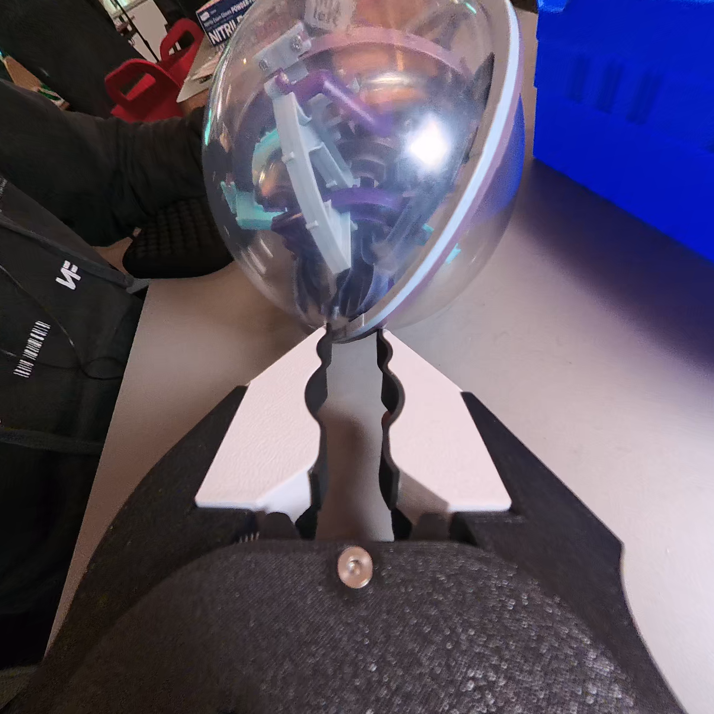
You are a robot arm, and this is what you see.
> Need the farther of the spot at pixel column 316, row 88 and the spot at pixel column 544, row 376 from the camera.
spot at pixel column 544, row 376
> depth from camera for the maze ball at pixel column 363, row 166
Use cm.
11.0
> Say the depth of the spot at pixel column 706, row 178. Use cm.
14.9
> From the spot at pixel column 331, row 28, how far is the maze ball at pixel column 363, row 166, in cm?
5.2
> Which one is deeper in the image, the spot at pixel column 202, row 437 or the spot at pixel column 331, row 28?
spot at pixel column 331, row 28
